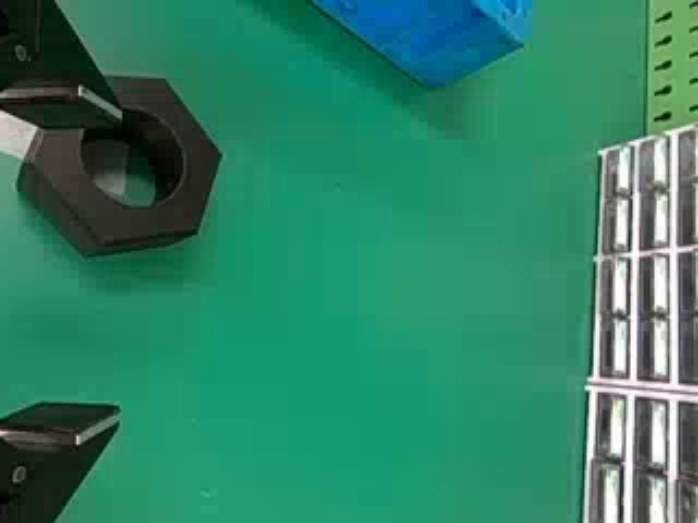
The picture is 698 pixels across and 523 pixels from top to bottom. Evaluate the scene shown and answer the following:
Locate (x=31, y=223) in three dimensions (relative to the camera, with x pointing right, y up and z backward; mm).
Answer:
(-170, 21, -245)

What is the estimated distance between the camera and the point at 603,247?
0.632 metres

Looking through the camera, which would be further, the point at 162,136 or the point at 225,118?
the point at 225,118

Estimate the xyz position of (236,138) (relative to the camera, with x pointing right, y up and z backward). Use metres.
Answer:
(-0.079, 0.086, -0.327)

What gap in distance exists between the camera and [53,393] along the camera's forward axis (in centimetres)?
24.3

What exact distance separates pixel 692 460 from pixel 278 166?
51.1 centimetres

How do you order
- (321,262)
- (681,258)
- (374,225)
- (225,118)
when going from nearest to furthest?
1. (225,118)
2. (321,262)
3. (374,225)
4. (681,258)

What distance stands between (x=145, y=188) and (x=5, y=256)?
0.273 feet

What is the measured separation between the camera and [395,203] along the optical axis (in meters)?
0.417

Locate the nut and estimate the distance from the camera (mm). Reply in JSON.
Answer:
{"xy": [197, 164], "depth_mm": 254}

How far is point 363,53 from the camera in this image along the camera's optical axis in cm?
41.3

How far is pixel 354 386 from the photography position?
1.207 feet

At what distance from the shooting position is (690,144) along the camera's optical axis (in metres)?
0.586

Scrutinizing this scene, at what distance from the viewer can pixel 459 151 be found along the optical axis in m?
0.481

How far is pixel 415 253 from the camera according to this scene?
426mm

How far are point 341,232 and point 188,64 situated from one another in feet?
0.531

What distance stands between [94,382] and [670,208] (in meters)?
0.639

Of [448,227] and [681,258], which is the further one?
[681,258]
